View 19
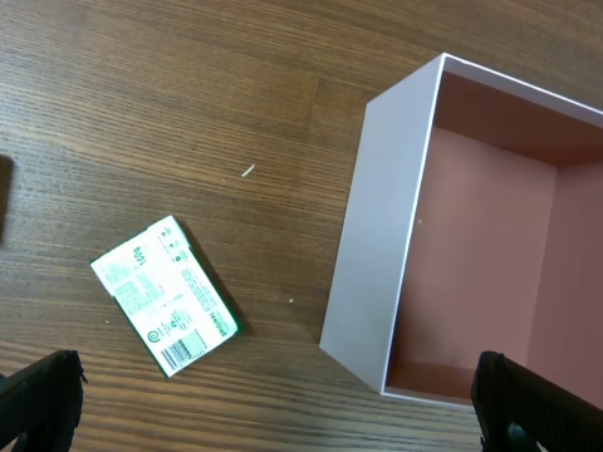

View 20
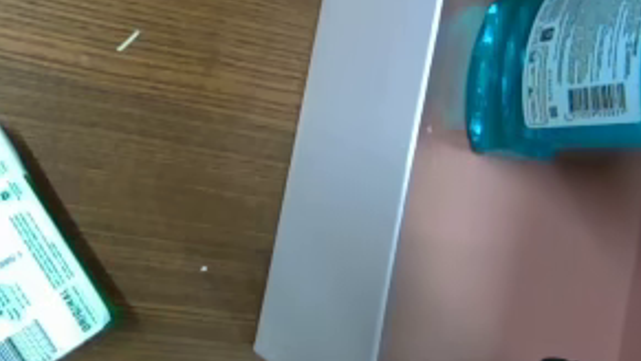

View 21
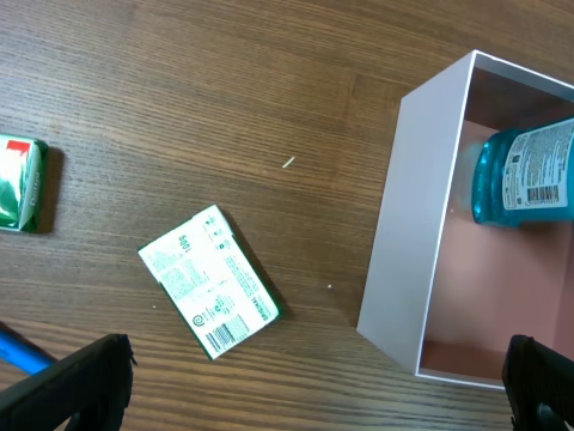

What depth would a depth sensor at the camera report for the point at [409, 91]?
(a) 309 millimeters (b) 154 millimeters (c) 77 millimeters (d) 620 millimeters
a

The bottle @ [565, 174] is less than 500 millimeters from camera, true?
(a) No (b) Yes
b

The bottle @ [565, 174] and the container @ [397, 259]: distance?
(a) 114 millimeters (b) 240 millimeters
a

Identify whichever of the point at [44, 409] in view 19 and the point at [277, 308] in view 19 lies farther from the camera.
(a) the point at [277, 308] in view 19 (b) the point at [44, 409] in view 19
a

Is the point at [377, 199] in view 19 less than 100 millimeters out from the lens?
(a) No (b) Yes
a

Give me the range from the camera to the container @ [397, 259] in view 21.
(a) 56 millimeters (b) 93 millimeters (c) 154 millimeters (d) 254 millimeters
d

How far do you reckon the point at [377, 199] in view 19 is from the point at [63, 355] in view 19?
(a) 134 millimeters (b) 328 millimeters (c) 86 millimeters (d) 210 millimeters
d

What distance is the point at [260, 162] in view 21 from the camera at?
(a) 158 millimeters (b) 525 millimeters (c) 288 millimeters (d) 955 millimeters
c

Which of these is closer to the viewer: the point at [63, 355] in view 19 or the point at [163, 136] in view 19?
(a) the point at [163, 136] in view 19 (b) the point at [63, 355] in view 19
b

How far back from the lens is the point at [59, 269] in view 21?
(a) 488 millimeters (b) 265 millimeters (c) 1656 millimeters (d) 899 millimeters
b

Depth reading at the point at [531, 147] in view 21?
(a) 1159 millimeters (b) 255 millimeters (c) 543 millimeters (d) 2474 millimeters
b

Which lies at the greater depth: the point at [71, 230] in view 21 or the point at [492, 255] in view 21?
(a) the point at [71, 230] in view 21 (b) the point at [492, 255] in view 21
b

